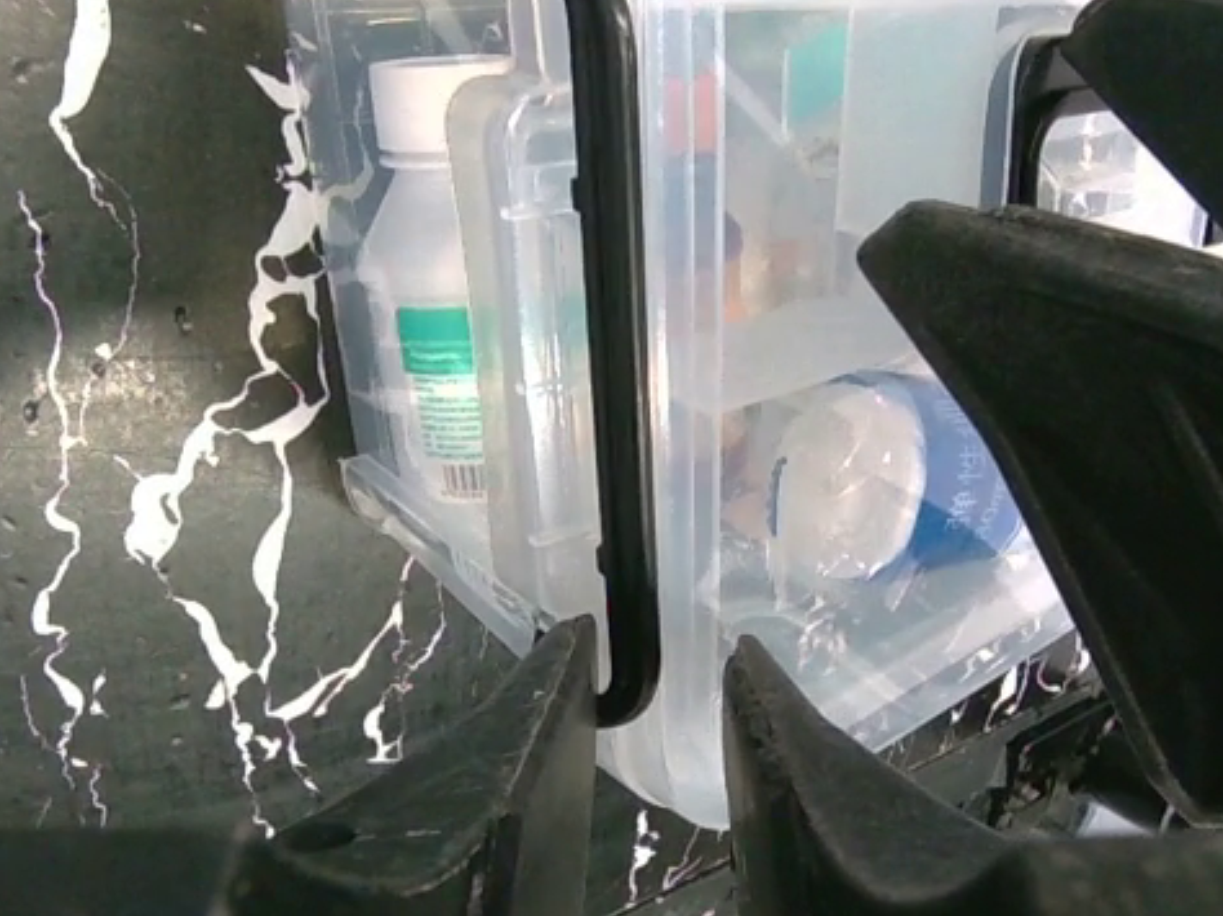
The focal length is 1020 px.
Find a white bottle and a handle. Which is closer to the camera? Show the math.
White bottle: pixel (411, 269), depth ~ 20.3 cm
Handle: pixel (599, 16), depth ~ 10.8 cm
Compare the depths: 10.8 < 20.3
Closer: handle
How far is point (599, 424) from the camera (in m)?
0.129
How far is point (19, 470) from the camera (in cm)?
19.9
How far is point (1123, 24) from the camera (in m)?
0.142
